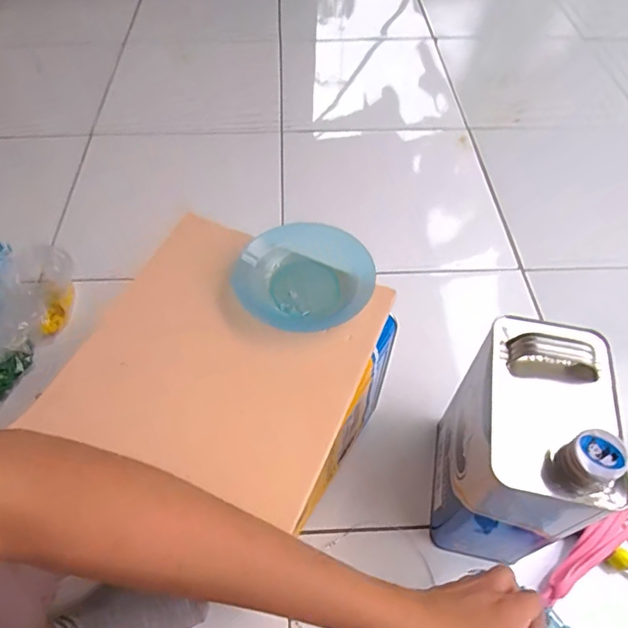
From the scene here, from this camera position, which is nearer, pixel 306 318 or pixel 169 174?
pixel 306 318

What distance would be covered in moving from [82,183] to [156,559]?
99.8 cm

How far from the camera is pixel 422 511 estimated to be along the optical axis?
590 mm

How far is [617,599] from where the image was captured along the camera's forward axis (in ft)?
1.770

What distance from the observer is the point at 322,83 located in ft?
5.804

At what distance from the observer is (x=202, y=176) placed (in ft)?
3.780

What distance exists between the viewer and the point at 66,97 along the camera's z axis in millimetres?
1235

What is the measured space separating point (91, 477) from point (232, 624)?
386 mm

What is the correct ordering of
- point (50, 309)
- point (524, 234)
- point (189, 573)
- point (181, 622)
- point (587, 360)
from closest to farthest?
1. point (189, 573)
2. point (587, 360)
3. point (181, 622)
4. point (50, 309)
5. point (524, 234)

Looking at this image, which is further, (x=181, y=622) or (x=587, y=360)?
(x=181, y=622)

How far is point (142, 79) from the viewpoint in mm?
1201

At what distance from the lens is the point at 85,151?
0.989 m

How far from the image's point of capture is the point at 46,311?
683 mm

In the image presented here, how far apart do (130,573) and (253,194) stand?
3.694ft

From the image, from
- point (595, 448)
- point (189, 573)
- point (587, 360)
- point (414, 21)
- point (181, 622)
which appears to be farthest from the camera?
point (414, 21)

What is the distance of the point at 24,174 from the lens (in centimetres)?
100.5

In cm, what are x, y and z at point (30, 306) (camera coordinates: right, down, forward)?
(-38.7, -1.0, 66.1)

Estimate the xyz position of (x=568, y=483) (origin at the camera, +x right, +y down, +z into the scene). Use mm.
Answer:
(200, 134, 385)

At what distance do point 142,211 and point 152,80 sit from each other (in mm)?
339

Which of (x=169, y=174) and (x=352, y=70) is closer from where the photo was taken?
(x=169, y=174)

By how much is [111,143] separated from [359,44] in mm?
1105

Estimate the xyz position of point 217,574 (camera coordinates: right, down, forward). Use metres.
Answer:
(-0.045, 0.122, 0.226)

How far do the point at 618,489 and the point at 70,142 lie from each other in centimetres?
105.3
